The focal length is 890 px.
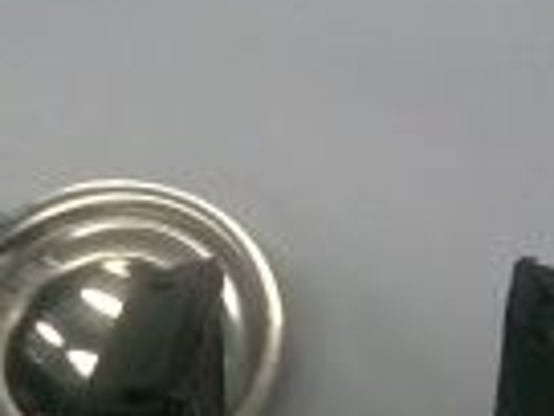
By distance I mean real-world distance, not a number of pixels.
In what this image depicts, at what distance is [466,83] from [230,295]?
8.8cm

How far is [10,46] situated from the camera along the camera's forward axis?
0.794ft

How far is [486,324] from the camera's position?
187mm

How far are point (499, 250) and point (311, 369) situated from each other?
0.051 m

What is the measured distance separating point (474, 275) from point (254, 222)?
5.1 cm

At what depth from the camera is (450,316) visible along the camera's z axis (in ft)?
0.618

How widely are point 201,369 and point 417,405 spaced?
97mm

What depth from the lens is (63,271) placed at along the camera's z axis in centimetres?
18.6

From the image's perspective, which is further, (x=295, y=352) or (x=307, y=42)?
(x=307, y=42)

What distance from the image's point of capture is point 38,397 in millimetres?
171

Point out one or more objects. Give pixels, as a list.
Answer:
- small steel ladle [95,307]

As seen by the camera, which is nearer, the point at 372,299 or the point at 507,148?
the point at 372,299

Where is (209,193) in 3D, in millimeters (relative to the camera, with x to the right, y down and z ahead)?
(-16, -3, 210)

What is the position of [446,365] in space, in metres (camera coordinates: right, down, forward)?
(0.035, 0.033, 0.182)

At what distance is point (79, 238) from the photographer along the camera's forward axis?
192mm

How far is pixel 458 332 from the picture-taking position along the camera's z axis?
18.6 cm

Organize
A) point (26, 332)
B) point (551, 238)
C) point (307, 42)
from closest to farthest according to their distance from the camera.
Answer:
point (26, 332) → point (551, 238) → point (307, 42)

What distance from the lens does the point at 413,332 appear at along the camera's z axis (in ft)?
0.613
